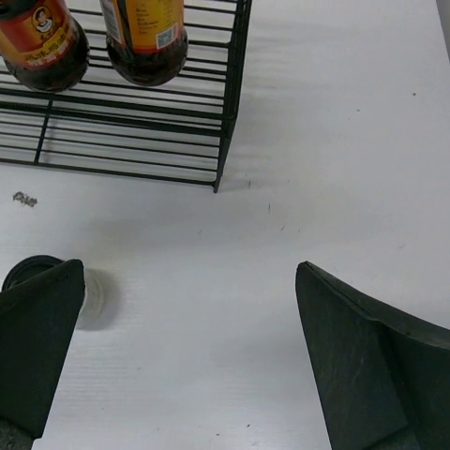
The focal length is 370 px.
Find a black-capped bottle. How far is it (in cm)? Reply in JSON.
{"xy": [147, 37], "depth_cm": 25.3}
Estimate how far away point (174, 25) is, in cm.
25.7
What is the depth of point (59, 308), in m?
0.126
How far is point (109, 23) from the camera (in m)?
0.254
